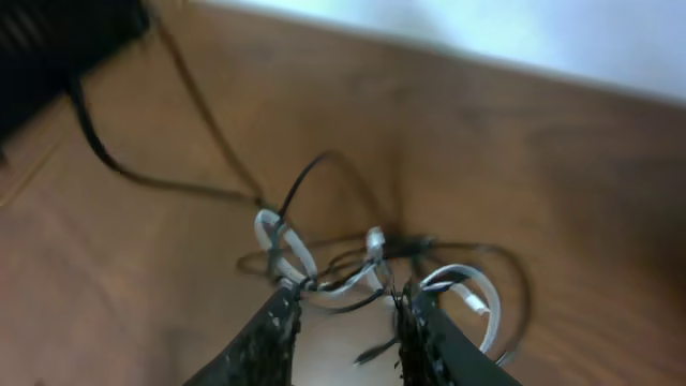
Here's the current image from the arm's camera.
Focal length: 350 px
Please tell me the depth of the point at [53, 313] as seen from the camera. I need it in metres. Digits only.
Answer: 0.550
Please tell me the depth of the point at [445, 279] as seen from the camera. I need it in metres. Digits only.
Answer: 0.407
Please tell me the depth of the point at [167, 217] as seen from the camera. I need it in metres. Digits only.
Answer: 0.561
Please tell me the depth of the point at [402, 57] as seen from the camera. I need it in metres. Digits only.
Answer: 0.552
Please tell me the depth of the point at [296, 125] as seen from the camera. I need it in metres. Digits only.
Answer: 0.559
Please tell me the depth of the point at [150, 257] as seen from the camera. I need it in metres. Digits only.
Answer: 0.539
